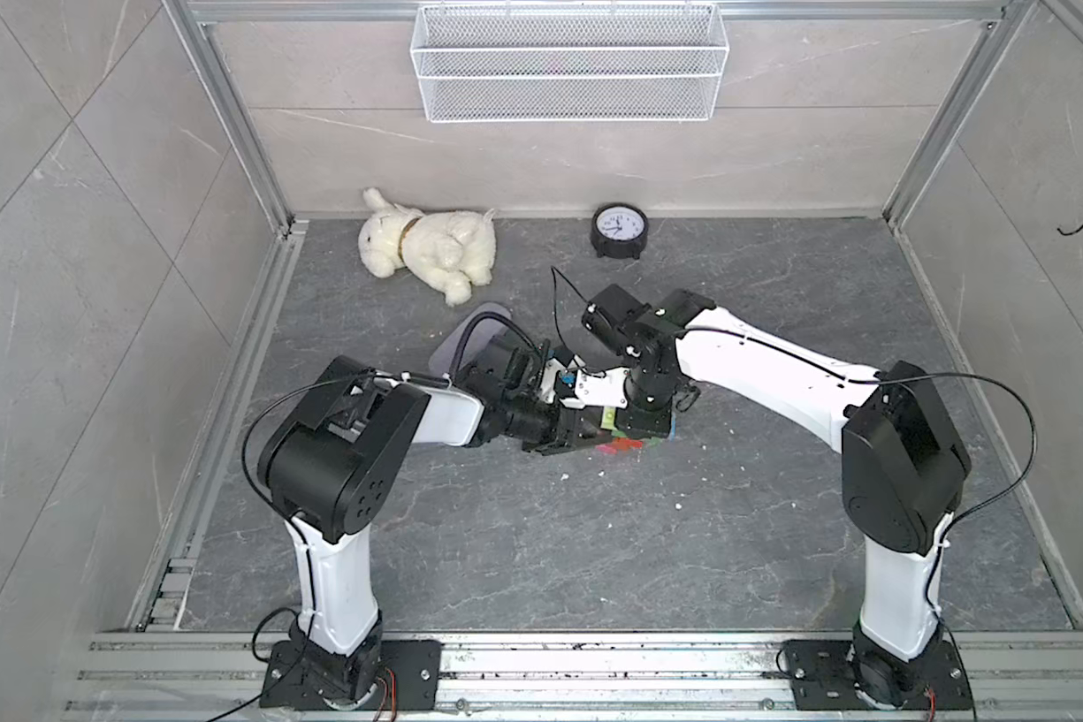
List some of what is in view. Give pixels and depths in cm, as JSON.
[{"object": "black round clock", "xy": [618, 230], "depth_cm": 117.8}, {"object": "cream plush dog toy", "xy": [448, 252], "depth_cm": 103.0}]
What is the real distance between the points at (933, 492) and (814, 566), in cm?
39.0
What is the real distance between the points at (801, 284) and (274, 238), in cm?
100.0
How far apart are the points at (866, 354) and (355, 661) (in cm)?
84.0
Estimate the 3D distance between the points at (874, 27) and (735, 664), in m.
0.903
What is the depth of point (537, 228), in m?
1.213
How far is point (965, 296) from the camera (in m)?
1.098
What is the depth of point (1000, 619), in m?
0.794
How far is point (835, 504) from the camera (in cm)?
88.3
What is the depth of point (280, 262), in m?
1.202
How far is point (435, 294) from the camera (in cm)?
109.7
